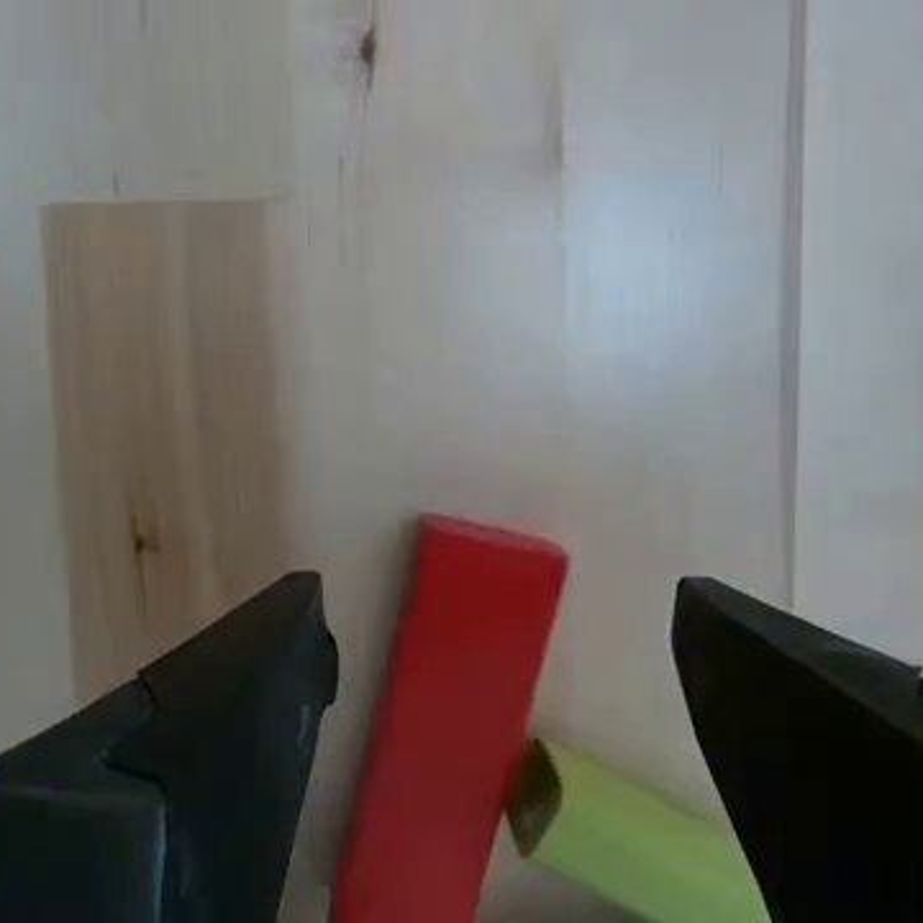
Panning a tight window horizontally from the red bar block located at (457, 719) toward the yellow-green block located at (637, 834): is that a pan to the left or right?
Right

Name the side of the red bar block located at (457, 719) where the yellow-green block located at (637, 834) is, left or right.
Right

